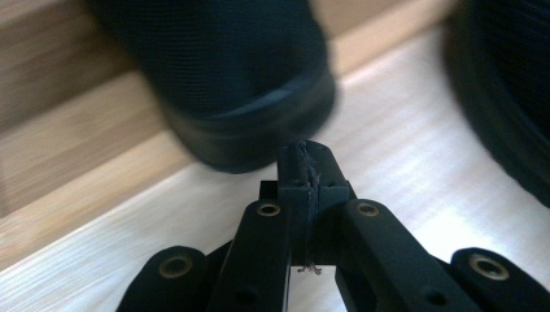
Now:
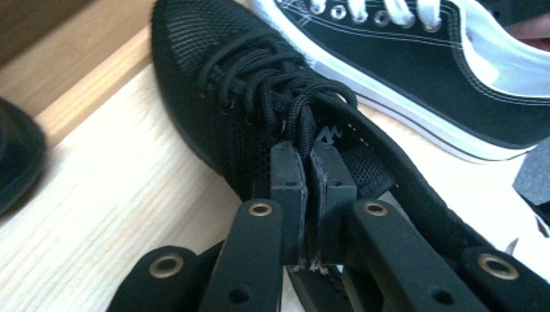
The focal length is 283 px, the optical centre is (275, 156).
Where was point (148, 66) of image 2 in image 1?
[430, 36]
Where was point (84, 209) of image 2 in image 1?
hidden
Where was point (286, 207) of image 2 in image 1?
on the gripper
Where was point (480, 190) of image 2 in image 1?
out of view
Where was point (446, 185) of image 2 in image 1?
out of view
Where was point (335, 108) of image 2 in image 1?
moved
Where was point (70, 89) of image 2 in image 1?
[336, 38]
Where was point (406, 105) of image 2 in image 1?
out of view
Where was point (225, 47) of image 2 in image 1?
out of view
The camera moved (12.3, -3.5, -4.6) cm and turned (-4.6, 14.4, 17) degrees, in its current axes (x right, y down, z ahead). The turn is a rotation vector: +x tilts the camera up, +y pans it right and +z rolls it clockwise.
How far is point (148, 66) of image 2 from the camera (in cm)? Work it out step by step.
Same point in image 1: (430, 36)
Lens distortion: small
Corrected for the turn = (430, 36) rotated by (4.6, -14.4, -17) degrees = (311, -9)
Shift in x = 311 - 148 = 163 px
Pixels from centre = 311 - 275 = 36 px
Depth = (focal length * move right - pixels from centre * move ahead) / shift = (283 * 12.3 - 36 * (-4.6)) / 163 = (3480.9 - (-165.6)) / 163 = 3646.5 / 163 = 22.4 cm
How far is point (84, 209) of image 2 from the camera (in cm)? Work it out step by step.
Same point in image 1: hidden, so can't triangulate
Depth ≈ 19.1 cm
